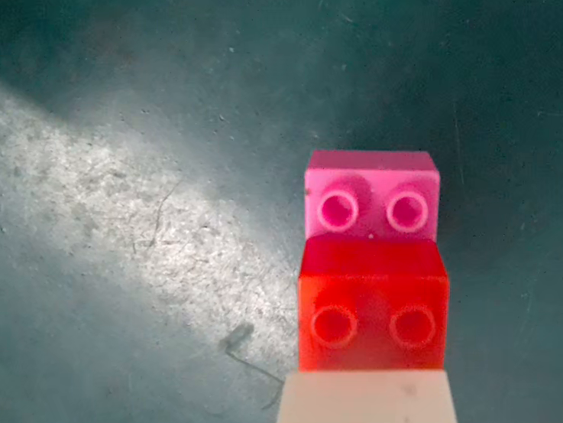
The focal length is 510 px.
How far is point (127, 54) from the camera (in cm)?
21.0
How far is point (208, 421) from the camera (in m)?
0.255
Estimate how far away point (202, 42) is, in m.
0.209
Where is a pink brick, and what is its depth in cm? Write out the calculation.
Location: (369, 190)
Edges: (305, 194), (438, 196)
Size in pixels = √((438 - 305)² + (196 - 194)²) = 133 px
Real size ≈ 3.1 cm
Depth = focal length × real size / size in pixels = 510 × 3.1 / 133 = 11.9 cm
